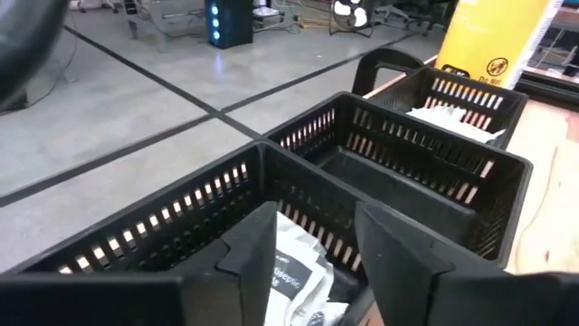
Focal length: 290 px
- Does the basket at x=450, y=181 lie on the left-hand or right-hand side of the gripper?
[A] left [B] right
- B
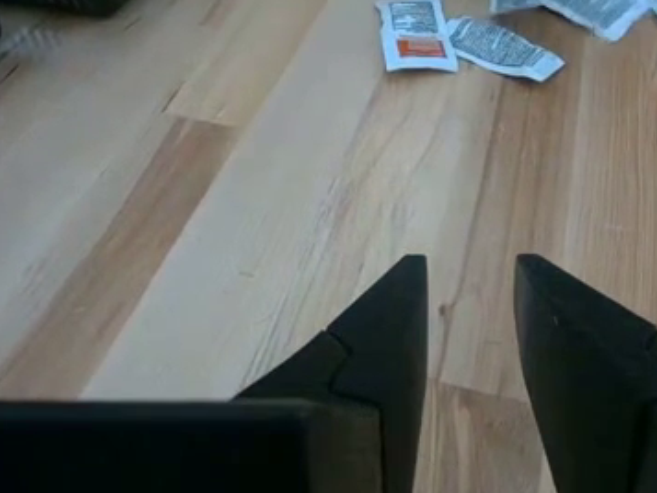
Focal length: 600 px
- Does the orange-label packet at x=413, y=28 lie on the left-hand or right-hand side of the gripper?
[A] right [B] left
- B
